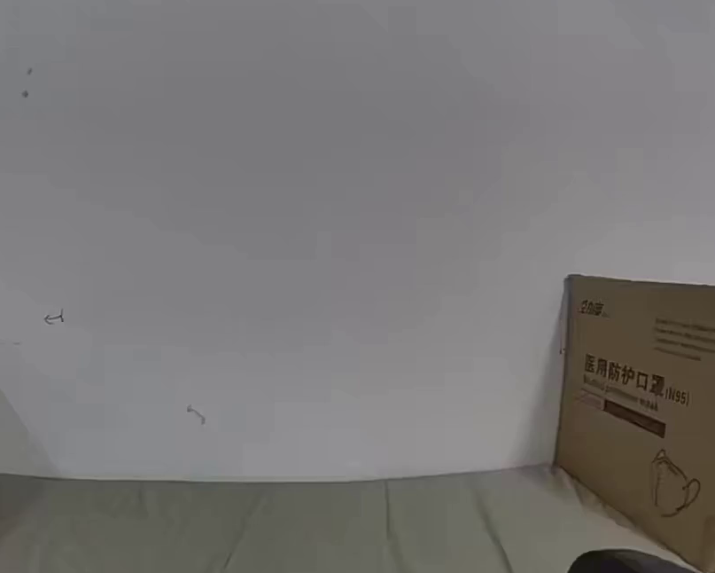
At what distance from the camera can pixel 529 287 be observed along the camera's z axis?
1.234 m

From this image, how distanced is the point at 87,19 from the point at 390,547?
1.334 metres

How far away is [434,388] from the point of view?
3.909 feet

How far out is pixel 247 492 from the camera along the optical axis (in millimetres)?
1028

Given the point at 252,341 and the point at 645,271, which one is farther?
the point at 645,271

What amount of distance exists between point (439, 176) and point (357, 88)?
28.0 centimetres

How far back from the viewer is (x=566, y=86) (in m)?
1.235

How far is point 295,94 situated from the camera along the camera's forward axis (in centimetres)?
110.3

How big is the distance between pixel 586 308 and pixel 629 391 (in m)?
0.255

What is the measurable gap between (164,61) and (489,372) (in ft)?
3.525

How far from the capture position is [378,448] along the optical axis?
116.6cm

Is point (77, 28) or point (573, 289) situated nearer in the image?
point (77, 28)

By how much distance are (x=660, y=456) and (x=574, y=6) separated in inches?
46.05

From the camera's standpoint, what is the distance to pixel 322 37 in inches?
43.68

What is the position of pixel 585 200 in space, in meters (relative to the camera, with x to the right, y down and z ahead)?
(0.607, -0.229, 1.258)

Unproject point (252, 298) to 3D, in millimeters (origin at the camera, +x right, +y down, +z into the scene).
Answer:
(-233, 26, 1099)

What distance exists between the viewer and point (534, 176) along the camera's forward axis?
1226 millimetres

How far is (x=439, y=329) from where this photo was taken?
46.83 inches

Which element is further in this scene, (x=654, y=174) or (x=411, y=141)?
(x=654, y=174)

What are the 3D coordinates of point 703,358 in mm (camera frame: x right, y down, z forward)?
(639, 117, 789)

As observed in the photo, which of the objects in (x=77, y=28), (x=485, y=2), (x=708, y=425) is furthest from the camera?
(x=485, y=2)

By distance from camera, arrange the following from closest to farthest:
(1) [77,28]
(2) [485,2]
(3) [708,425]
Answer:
(3) [708,425]
(1) [77,28]
(2) [485,2]

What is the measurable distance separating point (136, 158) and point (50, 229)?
0.843 feet
